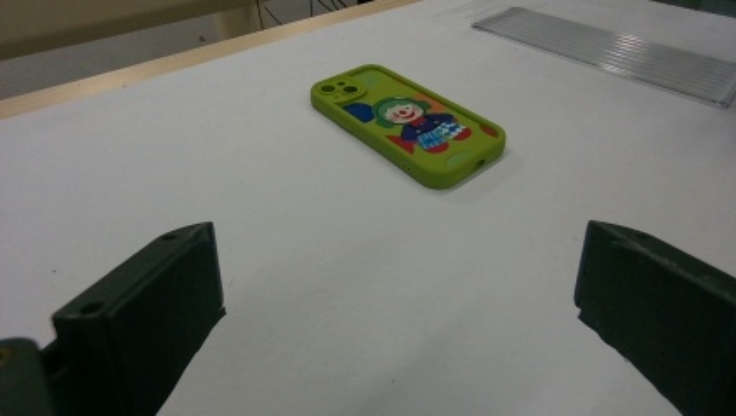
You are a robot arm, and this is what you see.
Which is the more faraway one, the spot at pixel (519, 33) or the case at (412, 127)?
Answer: The spot at pixel (519, 33)
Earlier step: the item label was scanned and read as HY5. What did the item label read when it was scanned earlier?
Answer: It read HY5.
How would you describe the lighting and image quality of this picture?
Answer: The lighting is rather dim and the image is slightly soft and grainy.
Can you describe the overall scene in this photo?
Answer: A green phone case decorated with a cartoon clown-like figure lies on a white tabletop. A clear, ridged plastic panel sits toward the upper right, and two dark gripper jaws reach in from the lower left and lower right.
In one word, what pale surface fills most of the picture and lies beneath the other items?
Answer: Table
